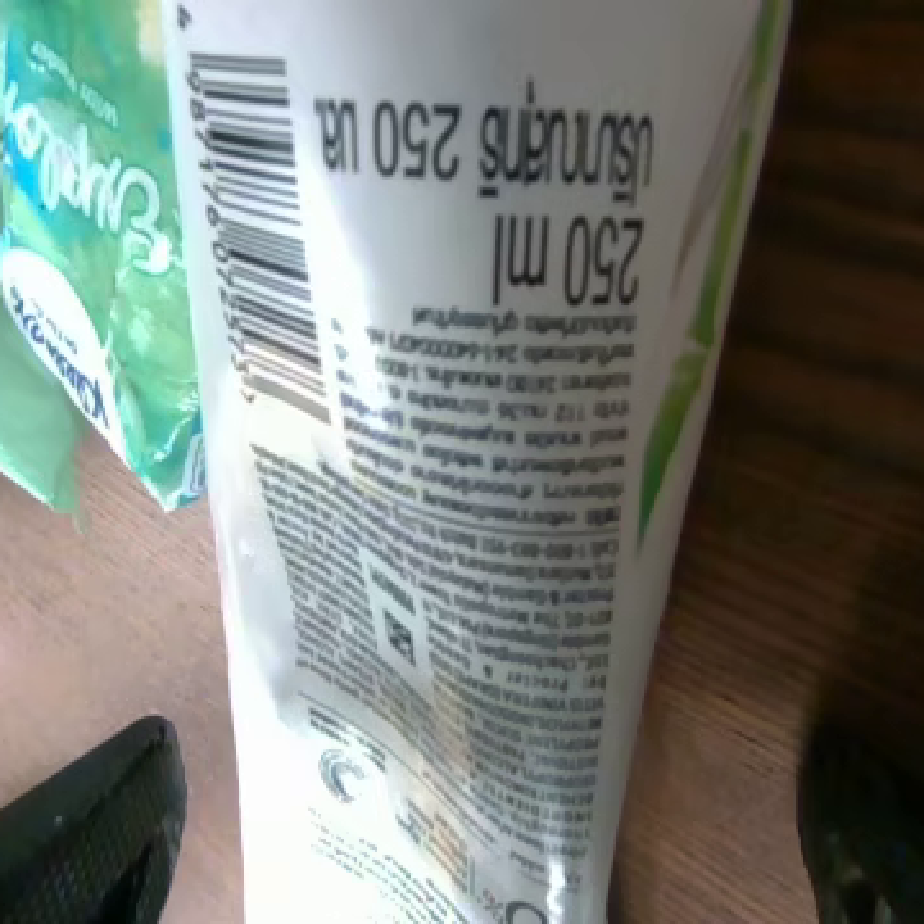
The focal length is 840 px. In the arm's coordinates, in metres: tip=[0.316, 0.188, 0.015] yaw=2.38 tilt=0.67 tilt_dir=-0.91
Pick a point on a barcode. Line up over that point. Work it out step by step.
Barcode: pixel (252, 211)
Going straight down, the gripper lands at: (486, 765)
Offset right in the image: about -0.003 m
Offset up in the image: about 0.061 m
Image right, in the arm's axes = (cos(yaw), sin(yaw)) = (cos(2.38), sin(2.38)) = (-0.724, 0.690)
Image up, in the arm's axes = (-sin(yaw), cos(yaw)) = (-0.690, -0.724)
Move = offset right * image right + offset up * image up = -0.003 * (-0.724, 0.690) + 0.061 * (-0.690, -0.724) = (-0.040, -0.046) m
Target = tip + move = (0.316, 0.188) + (-0.040, -0.046) = (0.276, 0.142) m
Distance to move = sqrt((-0.040)^2 + (-0.046)^2) = 0.061 m
Lined up already (within 0.02 m)? 0.061 >= 0.02, so no
